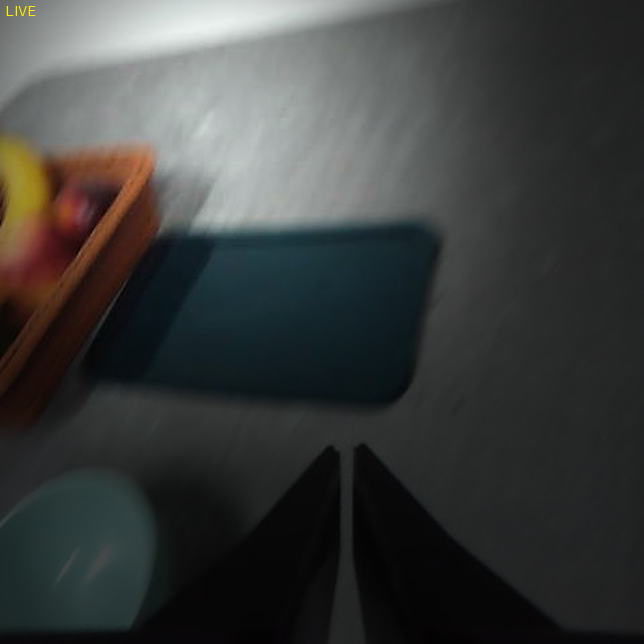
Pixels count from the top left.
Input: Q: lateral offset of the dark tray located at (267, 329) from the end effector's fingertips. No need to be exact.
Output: 56 mm to the left.
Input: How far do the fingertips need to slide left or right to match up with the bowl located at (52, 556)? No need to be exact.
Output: 173 mm to the left.
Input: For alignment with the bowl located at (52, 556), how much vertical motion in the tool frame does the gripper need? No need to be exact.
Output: 189 mm down.
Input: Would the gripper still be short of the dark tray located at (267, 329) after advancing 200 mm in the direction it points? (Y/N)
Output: Y.
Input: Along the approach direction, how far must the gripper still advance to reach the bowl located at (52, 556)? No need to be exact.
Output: 182 mm.
